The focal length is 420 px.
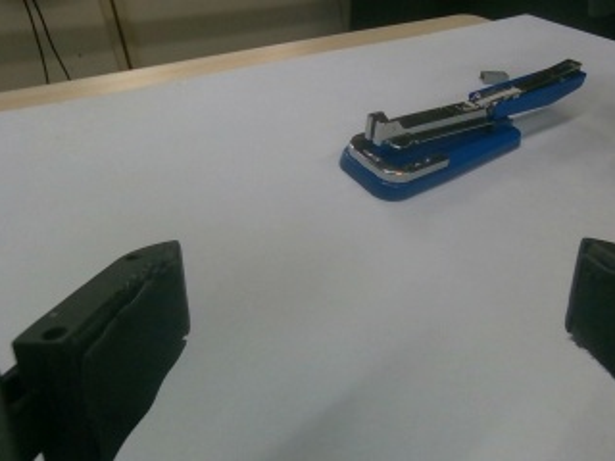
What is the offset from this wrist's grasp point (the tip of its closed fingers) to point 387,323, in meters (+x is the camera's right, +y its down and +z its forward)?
(0.017, 0.034, 0.069)

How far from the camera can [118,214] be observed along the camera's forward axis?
0.763 feet

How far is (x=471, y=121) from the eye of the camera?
271 mm

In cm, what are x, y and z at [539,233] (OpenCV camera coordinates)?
(13.0, 0.2, 22.5)

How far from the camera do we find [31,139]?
290 millimetres

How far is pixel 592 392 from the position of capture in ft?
0.511

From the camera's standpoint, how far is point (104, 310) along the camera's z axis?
0.068m

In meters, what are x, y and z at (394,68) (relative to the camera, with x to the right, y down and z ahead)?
(0.086, -0.159, 0.403)

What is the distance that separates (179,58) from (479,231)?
57.31 inches

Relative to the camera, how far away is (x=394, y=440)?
0.143m

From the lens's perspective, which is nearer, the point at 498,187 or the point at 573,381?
the point at 573,381

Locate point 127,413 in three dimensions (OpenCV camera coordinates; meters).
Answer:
(-0.030, 0.031, 0.071)

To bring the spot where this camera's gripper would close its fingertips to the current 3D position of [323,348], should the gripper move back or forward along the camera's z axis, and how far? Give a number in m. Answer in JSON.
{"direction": "forward", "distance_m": 0.059}

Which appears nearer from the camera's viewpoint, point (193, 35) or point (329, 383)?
point (329, 383)

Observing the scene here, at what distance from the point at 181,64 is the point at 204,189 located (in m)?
0.266

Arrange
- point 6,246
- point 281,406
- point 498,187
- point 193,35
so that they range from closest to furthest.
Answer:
point 281,406 < point 6,246 < point 498,187 < point 193,35

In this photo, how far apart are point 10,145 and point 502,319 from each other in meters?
0.316

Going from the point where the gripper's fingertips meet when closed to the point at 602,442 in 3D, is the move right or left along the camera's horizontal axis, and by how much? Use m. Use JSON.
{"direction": "right", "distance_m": 0.088}

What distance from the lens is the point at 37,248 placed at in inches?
8.34

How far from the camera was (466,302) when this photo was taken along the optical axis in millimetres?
189

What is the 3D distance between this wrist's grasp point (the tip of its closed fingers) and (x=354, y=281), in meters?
0.088

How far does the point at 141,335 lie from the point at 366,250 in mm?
151

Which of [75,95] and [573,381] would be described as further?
[75,95]

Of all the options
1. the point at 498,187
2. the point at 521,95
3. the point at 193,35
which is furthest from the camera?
the point at 193,35

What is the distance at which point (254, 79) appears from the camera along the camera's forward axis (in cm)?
37.2

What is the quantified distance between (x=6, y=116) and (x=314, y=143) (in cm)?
22.5

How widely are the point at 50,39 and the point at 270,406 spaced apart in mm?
1395
